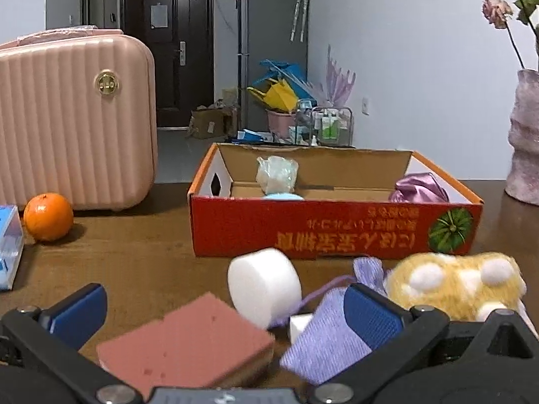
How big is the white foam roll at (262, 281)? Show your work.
Physical span ≈ 5.2 cm
Opposite edges: (253, 253), (275, 318)
Span in the image = sqrt((275 - 253)^2 + (318 - 253)^2) = 69 px
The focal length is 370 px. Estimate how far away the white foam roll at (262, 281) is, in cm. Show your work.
Depth = focal length * physical span / span in the image = 370 * 5.2 / 69 = 27.9 cm
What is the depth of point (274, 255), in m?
0.277
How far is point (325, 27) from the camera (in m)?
2.367
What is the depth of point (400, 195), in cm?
39.8
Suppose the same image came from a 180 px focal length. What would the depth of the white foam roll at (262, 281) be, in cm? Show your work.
Depth = focal length * physical span / span in the image = 180 * 5.2 / 69 = 13.6 cm
